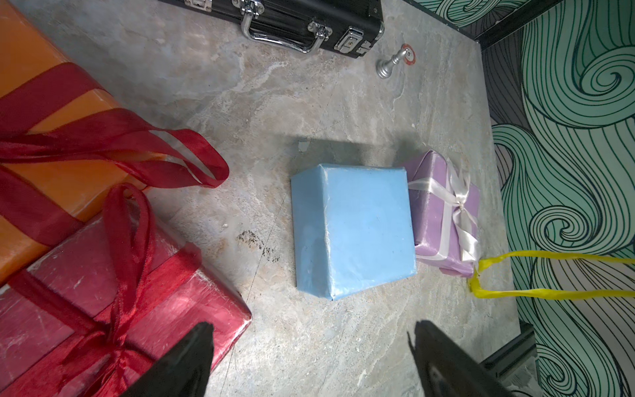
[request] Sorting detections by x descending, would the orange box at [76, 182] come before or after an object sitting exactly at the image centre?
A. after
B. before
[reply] A. after
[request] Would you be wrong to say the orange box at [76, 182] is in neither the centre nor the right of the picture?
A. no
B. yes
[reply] A. no
